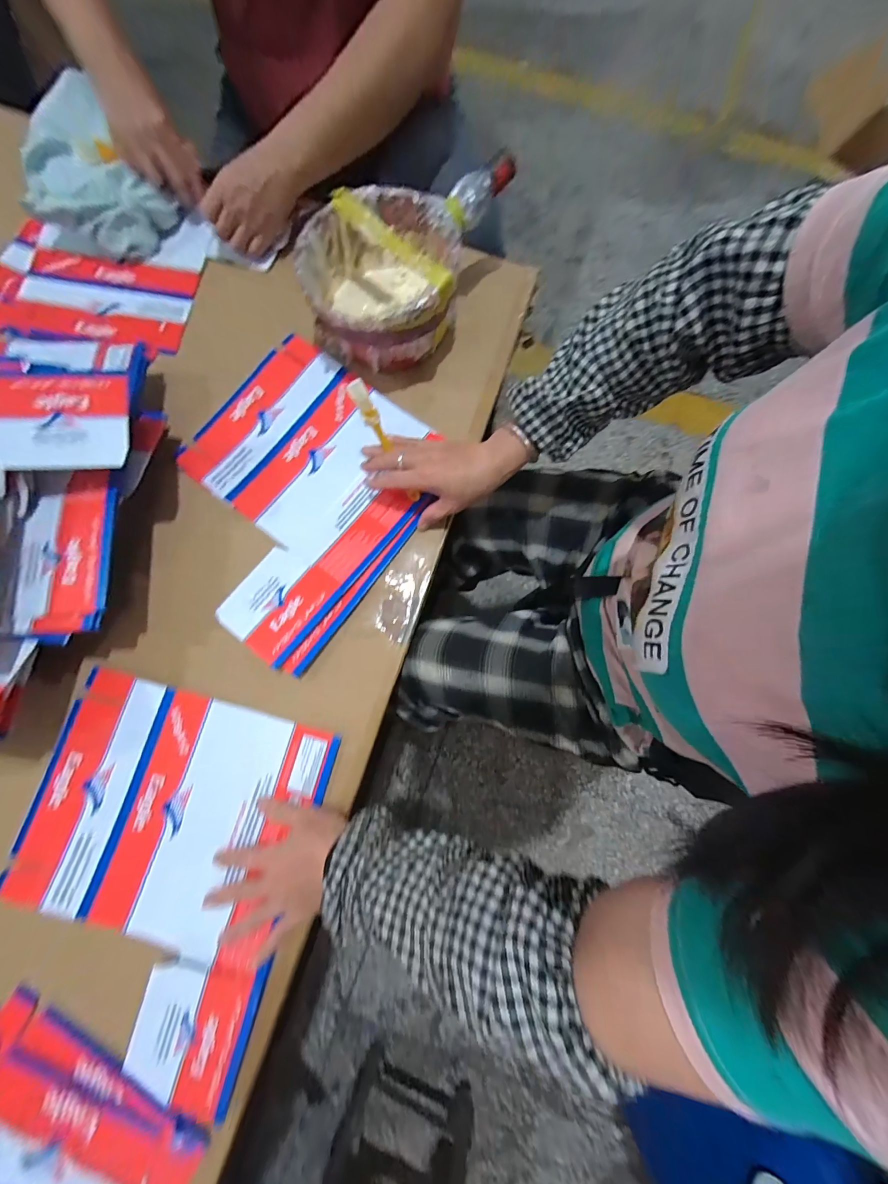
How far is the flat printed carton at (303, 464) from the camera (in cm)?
48.8
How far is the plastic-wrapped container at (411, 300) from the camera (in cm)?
47.7
